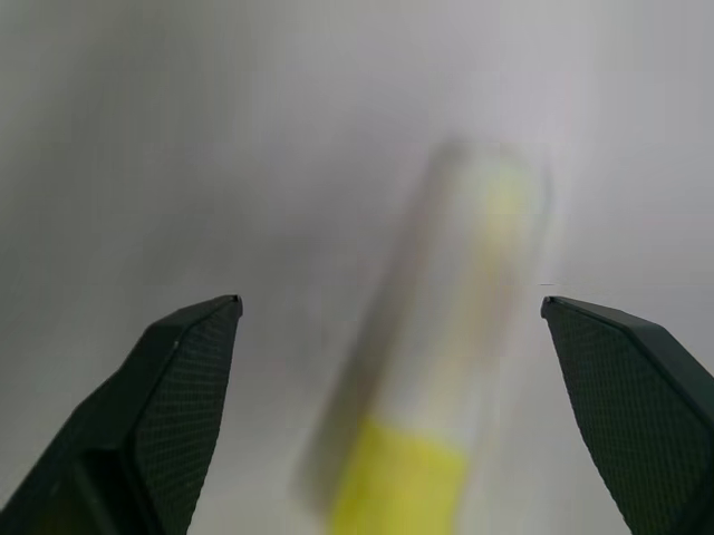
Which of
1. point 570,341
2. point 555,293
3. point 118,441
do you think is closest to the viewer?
point 118,441

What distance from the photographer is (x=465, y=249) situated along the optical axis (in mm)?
128

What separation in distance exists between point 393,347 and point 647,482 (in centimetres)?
6.6

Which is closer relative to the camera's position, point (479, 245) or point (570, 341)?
point (570, 341)

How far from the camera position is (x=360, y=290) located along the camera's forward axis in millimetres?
125

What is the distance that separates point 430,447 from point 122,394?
0.079 meters

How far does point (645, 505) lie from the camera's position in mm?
67

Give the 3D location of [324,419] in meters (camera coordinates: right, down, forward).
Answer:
(-0.007, 0.040, 0.116)

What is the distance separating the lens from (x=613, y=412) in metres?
0.074

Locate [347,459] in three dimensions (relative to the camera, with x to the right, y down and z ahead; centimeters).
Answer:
(-0.1, 5.0, 11.3)

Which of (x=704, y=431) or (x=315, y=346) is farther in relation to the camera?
(x=315, y=346)

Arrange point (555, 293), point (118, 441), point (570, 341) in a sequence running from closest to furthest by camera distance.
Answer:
point (118, 441), point (570, 341), point (555, 293)

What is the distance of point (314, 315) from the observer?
121 mm

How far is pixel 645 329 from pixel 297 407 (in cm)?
8.1

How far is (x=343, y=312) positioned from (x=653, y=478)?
0.253ft

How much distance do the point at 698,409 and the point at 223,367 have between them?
0.081m

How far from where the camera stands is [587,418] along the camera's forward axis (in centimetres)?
8.3

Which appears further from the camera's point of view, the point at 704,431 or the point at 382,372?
the point at 382,372

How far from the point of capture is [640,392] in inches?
2.68

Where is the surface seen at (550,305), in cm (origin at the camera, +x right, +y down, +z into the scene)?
(4.6, 0.9, 10.1)

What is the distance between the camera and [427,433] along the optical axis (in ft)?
0.375

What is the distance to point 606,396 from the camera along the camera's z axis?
0.253 ft
